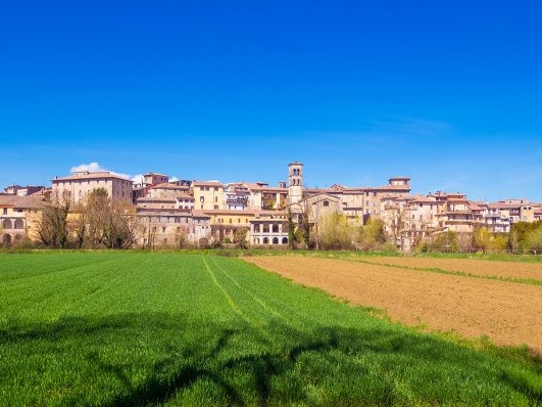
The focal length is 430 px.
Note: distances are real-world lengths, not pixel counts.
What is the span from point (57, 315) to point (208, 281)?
14951 mm

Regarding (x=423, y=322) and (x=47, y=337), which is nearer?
(x=47, y=337)

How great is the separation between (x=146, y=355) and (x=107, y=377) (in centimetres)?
156

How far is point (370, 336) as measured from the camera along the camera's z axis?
461 inches

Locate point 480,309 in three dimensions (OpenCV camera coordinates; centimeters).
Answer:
(911, 462, 1883)

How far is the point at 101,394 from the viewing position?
6.47m

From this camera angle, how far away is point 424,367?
8570 mm

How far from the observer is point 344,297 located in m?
23.3

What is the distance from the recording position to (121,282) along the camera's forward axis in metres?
25.6

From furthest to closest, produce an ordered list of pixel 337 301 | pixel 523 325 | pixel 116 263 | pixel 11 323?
pixel 116 263 → pixel 337 301 → pixel 523 325 → pixel 11 323

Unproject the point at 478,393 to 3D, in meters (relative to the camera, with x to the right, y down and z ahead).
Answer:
(3.50, 3.21, 7.31)

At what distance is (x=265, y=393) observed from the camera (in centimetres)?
712

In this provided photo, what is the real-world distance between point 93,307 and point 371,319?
397 inches

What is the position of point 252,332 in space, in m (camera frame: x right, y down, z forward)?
(-0.50, 3.54, 11.62)

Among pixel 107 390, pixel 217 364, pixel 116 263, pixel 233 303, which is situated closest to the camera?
pixel 107 390

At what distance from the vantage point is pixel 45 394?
640 cm

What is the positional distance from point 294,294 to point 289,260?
40435 millimetres

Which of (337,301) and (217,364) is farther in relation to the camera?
(337,301)

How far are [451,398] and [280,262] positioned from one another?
166ft

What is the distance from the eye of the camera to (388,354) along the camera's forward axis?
31.3 ft

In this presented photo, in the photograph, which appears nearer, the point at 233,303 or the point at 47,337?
the point at 47,337

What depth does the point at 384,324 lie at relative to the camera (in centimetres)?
1420

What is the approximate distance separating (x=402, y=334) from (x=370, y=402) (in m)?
5.71
